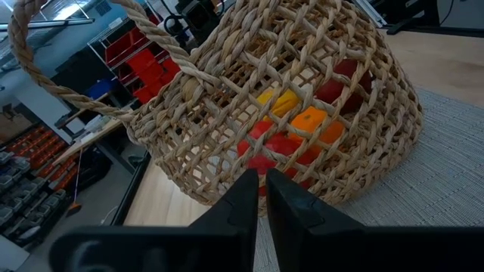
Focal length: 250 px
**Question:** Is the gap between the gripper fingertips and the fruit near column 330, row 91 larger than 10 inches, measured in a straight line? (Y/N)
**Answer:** N

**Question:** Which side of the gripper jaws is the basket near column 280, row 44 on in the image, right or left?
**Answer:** Right

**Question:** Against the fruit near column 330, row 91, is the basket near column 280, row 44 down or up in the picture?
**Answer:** Up

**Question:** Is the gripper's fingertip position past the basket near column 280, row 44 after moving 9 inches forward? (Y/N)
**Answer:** Y

